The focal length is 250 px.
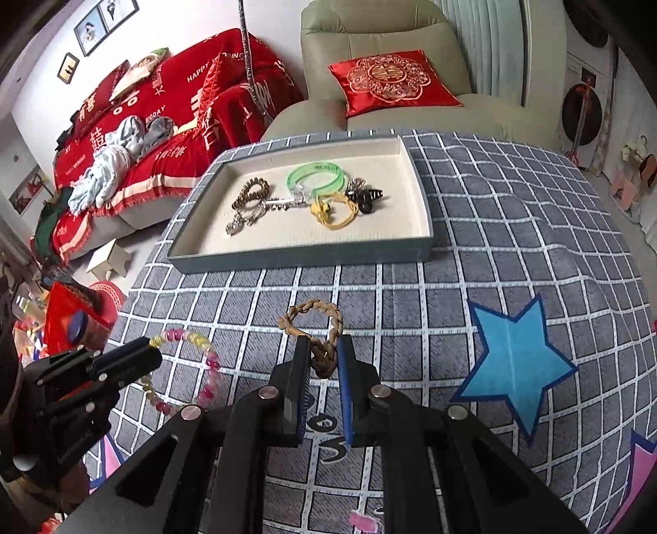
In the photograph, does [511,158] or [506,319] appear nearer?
[506,319]

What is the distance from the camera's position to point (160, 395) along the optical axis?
20.0 centimetres

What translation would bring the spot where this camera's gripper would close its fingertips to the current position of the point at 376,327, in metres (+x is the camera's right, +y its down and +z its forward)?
(0.044, 0.001, 0.071)

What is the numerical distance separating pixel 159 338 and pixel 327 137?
0.42 metres

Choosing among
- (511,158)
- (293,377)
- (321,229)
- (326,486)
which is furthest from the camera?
(511,158)

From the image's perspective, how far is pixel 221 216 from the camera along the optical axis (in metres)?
0.33

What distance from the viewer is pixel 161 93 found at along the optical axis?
1.01 metres

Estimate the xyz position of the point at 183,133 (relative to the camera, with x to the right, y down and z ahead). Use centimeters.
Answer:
(-73.6, -78.7, 103.2)

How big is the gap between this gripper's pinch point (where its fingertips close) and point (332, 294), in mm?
100

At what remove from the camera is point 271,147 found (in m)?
0.43

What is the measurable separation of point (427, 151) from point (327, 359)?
1.162 ft

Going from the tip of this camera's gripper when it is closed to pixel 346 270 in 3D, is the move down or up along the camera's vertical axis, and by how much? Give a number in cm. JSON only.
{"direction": "up", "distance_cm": 4.7}

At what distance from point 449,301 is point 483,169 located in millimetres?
235

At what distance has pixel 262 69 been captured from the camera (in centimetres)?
95.8

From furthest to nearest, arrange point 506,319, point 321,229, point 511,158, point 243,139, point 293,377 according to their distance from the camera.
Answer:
1. point 243,139
2. point 511,158
3. point 321,229
4. point 506,319
5. point 293,377

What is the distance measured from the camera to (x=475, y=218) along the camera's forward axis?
0.24 meters

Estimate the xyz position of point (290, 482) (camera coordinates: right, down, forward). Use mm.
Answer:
(-23, 150, 142)

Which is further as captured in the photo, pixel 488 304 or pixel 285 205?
pixel 285 205

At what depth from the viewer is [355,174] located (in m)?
0.32

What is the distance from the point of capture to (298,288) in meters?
0.24

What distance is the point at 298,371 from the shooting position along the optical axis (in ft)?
0.29

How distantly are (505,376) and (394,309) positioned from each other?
4.45 inches

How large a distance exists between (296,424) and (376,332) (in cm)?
14.2

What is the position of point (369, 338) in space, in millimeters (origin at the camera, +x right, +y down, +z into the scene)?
(38, 46, 197)

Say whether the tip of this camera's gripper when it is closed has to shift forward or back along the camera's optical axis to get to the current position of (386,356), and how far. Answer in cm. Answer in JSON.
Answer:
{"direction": "forward", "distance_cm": 5.6}

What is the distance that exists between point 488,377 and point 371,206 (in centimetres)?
20.6

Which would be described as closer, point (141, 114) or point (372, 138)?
point (372, 138)
